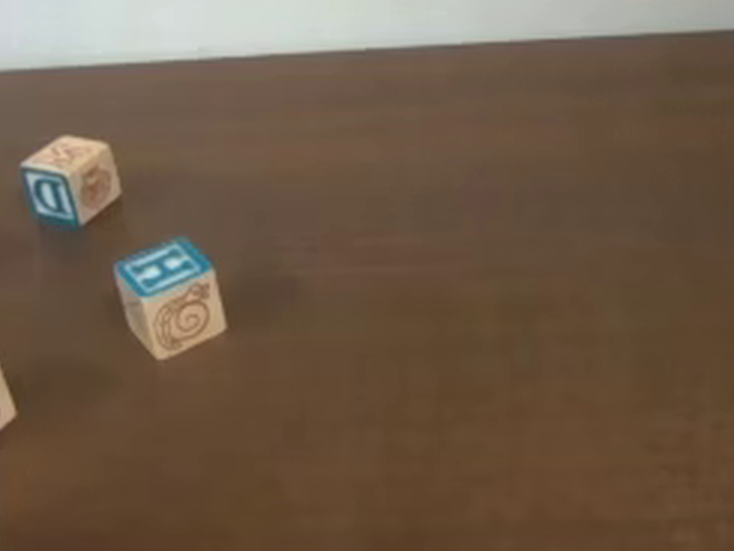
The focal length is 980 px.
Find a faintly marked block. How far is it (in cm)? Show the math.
Position in the image: (166, 279)
Edge pixels: (152, 249), (191, 346)
Size in the image = sqrt((191 - 152)**2 + (346 - 249)**2) = 105 px
Real size ~ 4.1 cm
Depth = focal length * real size / size in the image = 980 * 4.1 / 105 = 38.3 cm
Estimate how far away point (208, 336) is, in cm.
38.5
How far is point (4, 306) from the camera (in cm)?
40.9
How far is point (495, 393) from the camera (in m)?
0.351
